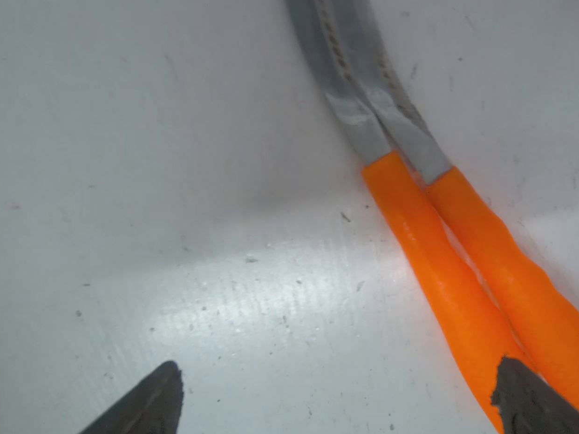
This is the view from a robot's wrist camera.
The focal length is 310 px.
[request] Gripper yanks the orange-handled sickle at (573, 361) sideways, camera view: which way does it go, right or left?
[reply] Left.
[request] If your gaze crosses the photo side to side and lands on the orange-handled sickle at (573, 361) later than the grey-bladed sickle at (306, 2), which edge is it heading toward, right or left?
[reply] Right.
